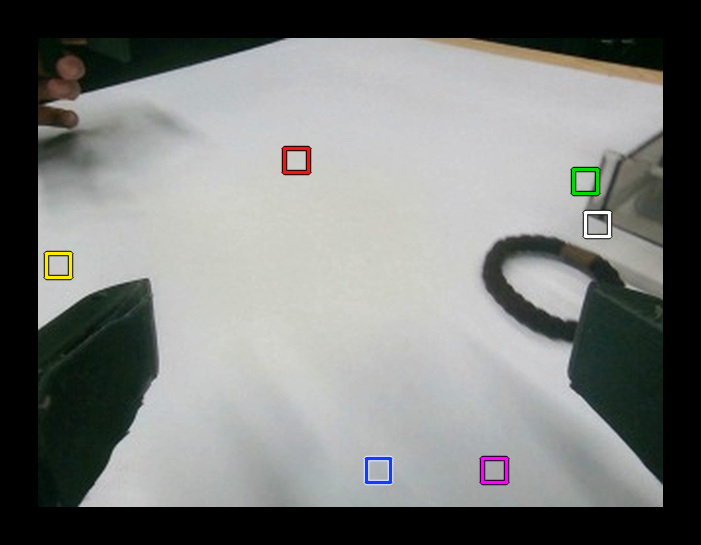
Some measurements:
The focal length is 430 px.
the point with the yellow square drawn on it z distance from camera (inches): 9
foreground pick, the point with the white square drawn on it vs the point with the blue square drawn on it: point with the blue square drawn on it
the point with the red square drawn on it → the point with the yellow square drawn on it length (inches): 7
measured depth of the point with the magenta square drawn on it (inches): 6
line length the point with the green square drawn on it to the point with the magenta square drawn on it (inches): 8
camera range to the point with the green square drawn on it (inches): 11
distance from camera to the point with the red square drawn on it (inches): 13
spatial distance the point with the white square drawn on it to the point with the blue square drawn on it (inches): 7
